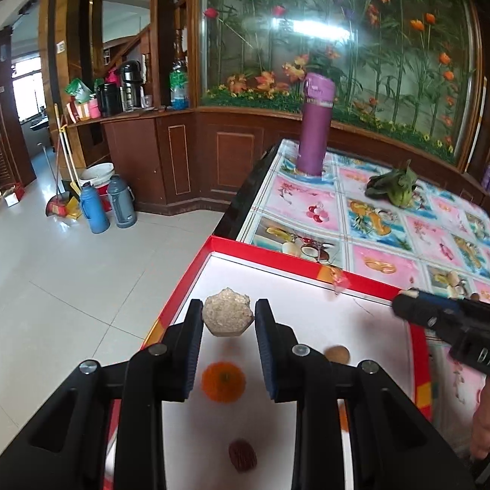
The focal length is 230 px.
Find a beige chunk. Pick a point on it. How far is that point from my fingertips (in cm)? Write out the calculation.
Where the fingertips would meet: pixel (226, 308), depth ≈ 13.1 cm
Beige chunk: pixel (226, 312), depth ≈ 11.2 cm
Ahead = object depth − fingertip depth = 11.2 − 13.1 = -1.9 cm
Right of the fingertips ≈ 0.0 cm
Down from the fingertips ≈ -0.3 cm
Distance = √(ahead² + right² + down²) = √((-1.9)² + 0.0² + (-0.3)²) = 1.9 cm
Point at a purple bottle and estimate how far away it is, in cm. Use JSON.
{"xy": [319, 89], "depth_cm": 33.9}
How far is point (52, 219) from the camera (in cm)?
161.1
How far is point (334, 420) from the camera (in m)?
0.043
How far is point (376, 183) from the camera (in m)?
0.381
